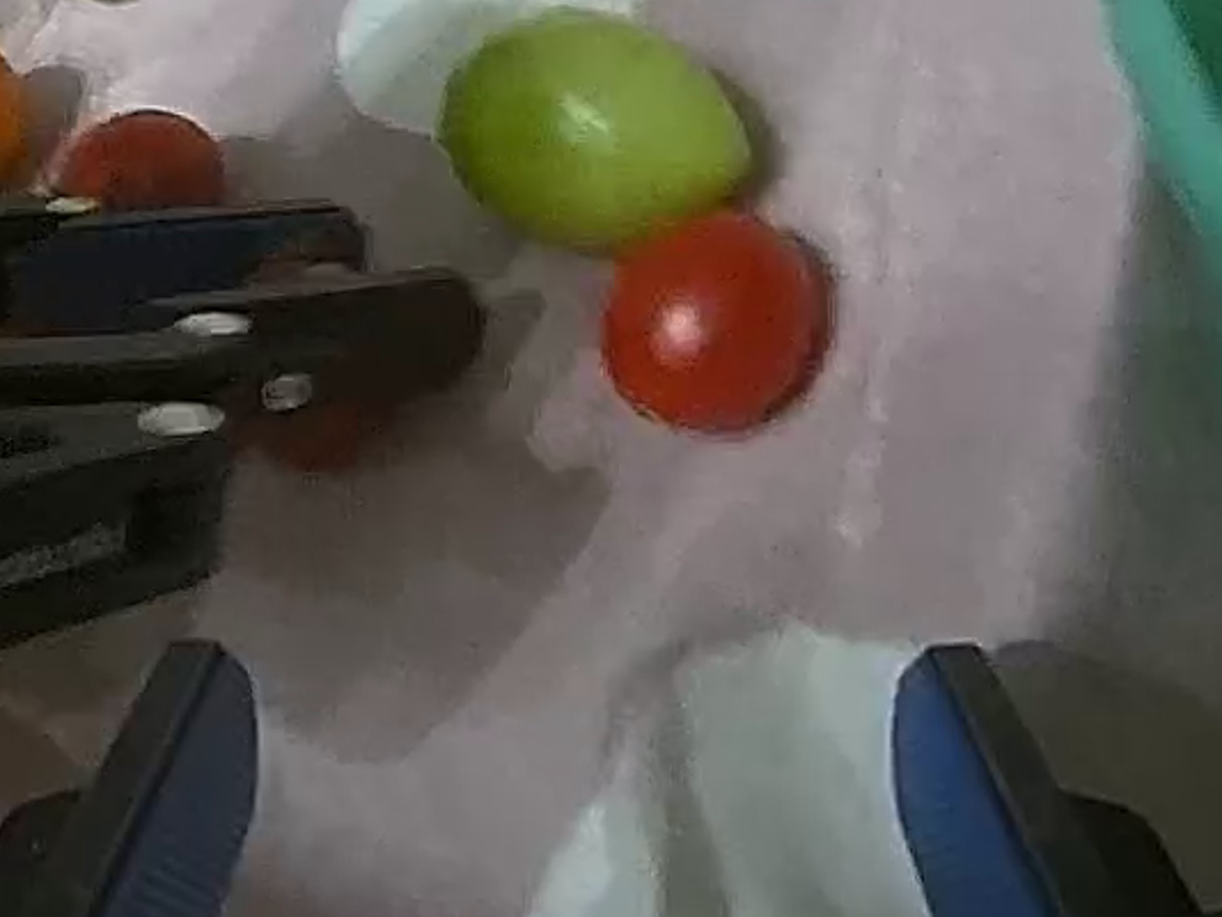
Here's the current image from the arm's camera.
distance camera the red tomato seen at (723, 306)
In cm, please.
about 17.8 centimetres
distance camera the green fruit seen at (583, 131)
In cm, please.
about 19.6 centimetres
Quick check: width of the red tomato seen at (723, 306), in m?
about 0.028 metres
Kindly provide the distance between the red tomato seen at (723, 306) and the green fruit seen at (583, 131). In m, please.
about 0.035 metres
